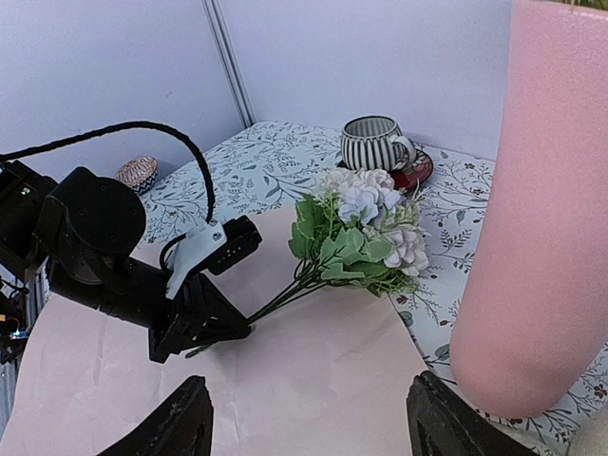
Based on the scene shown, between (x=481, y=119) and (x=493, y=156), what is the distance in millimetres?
68

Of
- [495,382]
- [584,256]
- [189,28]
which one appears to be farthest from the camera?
[189,28]

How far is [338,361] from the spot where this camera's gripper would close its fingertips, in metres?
0.205

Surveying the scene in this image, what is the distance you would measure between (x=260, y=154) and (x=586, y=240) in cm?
66.0

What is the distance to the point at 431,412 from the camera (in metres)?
0.076

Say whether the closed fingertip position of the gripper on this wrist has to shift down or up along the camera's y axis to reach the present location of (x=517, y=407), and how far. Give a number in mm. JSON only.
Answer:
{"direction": "down", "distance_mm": 77}

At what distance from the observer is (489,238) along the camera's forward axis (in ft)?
0.507

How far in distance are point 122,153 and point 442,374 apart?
799mm

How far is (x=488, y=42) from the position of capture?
0.368 meters

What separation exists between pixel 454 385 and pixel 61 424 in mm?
433

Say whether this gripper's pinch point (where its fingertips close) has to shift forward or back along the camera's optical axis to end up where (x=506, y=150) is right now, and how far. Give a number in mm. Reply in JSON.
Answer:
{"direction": "forward", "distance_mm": 31}

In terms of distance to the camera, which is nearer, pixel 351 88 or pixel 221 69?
pixel 351 88

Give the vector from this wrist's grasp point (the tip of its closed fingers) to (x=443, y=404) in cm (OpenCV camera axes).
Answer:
(3.4, -0.6, -2.3)

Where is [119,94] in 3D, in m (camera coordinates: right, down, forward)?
(-0.449, -0.318, 0.648)

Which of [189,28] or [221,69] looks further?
[221,69]

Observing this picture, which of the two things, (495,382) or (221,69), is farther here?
(221,69)

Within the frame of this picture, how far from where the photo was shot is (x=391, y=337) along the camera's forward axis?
0.946ft

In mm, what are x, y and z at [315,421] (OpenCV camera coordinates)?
(9, 165, 241)

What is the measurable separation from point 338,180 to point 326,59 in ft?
1.341

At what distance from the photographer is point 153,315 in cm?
25.0

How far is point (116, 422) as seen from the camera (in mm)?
263

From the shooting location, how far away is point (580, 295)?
0.103 m

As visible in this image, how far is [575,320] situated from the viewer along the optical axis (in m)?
0.111

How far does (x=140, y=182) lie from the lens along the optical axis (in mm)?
668

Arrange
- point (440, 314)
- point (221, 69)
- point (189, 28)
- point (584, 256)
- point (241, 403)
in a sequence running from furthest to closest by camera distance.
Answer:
point (221, 69) → point (189, 28) → point (440, 314) → point (241, 403) → point (584, 256)

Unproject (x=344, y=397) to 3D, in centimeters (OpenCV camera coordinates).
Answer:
(3.4, 14.8, 25.2)

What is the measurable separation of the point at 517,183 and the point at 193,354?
0.333 meters
